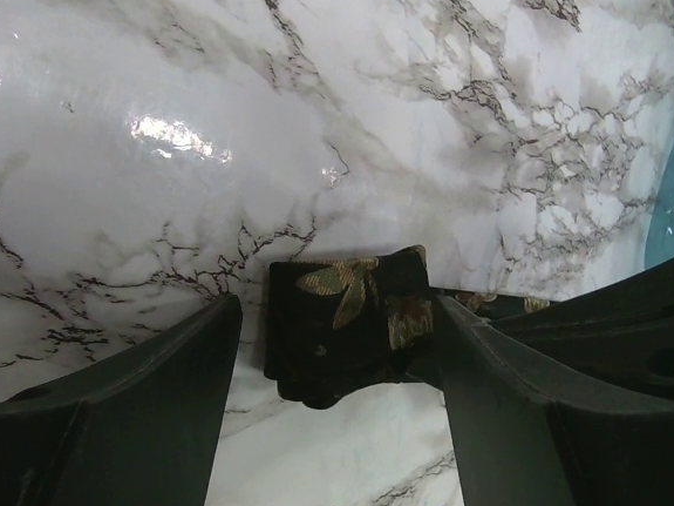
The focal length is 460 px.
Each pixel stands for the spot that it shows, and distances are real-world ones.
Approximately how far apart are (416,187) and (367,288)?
0.229 feet

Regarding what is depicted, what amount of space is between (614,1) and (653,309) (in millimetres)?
252

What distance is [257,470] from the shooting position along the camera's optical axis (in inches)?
6.94

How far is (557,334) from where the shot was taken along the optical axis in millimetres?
139

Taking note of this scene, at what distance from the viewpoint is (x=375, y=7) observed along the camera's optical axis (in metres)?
0.167

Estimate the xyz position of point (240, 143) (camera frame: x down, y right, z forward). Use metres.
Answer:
(-0.034, -0.030, 0.146)

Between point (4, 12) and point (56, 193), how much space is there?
0.041 meters

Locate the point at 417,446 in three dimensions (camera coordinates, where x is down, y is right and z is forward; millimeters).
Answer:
(103, 43, 242)

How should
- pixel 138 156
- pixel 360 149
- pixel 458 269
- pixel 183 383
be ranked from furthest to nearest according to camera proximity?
1. pixel 458 269
2. pixel 360 149
3. pixel 138 156
4. pixel 183 383

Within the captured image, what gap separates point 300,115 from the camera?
15.7cm

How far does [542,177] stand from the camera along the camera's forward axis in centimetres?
26.8

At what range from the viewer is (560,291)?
31.5 centimetres

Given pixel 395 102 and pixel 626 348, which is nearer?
pixel 626 348

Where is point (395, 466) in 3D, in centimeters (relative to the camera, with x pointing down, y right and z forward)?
(10.9, 3.0, 23.3)

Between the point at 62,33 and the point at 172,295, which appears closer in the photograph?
the point at 62,33

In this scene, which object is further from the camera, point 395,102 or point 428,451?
point 428,451

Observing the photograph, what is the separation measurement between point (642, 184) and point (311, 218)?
13.55 inches

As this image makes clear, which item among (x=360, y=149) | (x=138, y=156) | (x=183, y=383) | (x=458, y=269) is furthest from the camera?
(x=458, y=269)

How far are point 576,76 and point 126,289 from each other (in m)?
0.274

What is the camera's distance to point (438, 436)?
9.95 inches

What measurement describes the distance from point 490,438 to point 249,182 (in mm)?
103

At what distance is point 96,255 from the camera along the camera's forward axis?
4.96 inches

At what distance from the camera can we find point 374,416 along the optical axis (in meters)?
0.214
